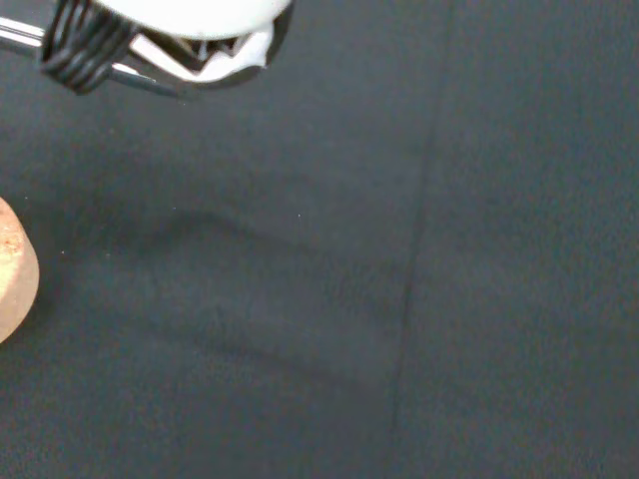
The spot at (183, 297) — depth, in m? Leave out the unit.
0.289
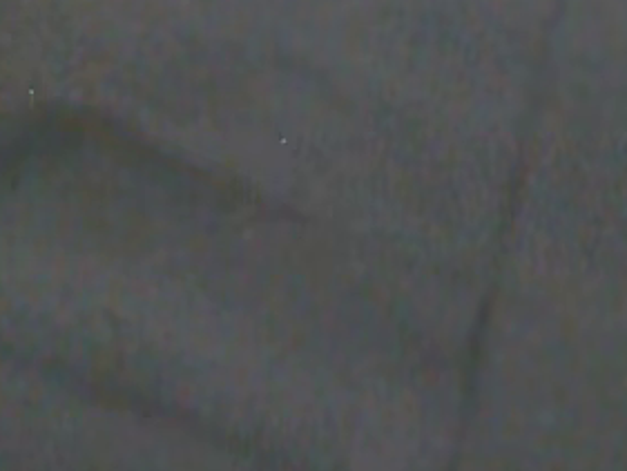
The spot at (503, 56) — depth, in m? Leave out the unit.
0.389
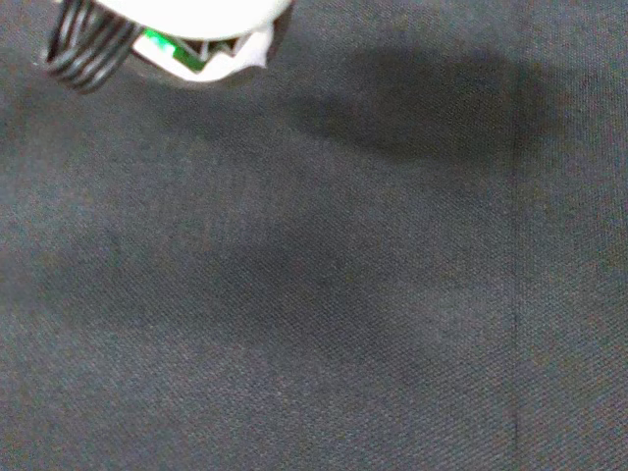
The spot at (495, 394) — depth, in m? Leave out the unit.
0.119
